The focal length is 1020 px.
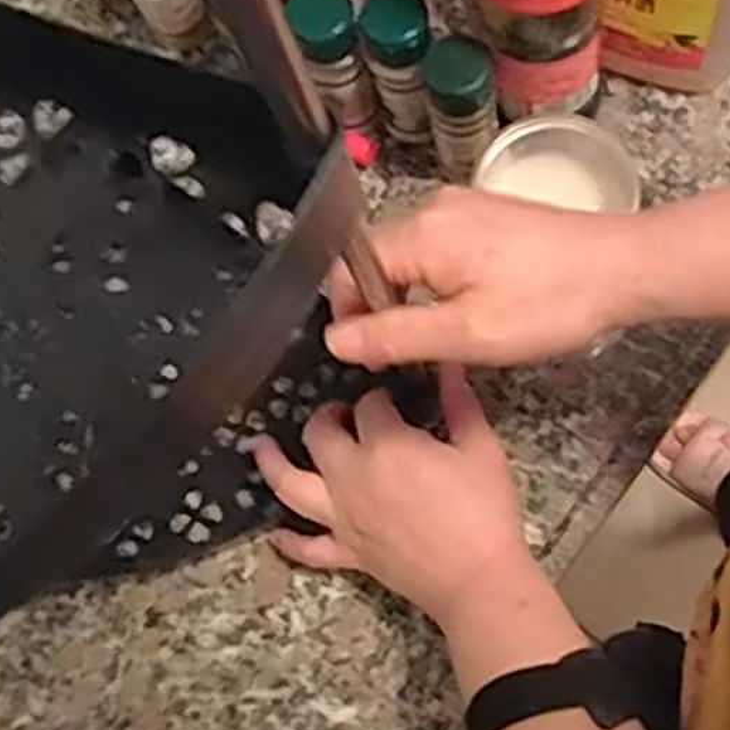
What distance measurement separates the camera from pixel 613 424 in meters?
0.553

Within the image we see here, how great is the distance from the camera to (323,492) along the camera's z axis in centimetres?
50.8

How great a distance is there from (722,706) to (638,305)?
150 mm

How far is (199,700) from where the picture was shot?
0.548 metres

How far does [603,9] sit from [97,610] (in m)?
0.427

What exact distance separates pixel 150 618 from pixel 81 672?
4.4 cm

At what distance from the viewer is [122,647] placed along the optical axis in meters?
0.565

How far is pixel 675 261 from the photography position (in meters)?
0.365

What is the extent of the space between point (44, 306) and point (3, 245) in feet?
0.079

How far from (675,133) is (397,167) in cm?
17.0

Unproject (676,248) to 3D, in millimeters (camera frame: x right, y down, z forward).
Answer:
(116, -43, 368)

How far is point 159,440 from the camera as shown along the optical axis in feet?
0.944

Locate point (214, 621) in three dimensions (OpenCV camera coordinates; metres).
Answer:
(-0.077, 0.137, 0.560)

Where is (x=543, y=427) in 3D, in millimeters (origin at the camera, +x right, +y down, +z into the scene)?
(101, 35, 559)

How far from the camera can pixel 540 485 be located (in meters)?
0.548

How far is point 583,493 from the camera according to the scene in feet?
1.776

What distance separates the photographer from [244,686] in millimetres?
546
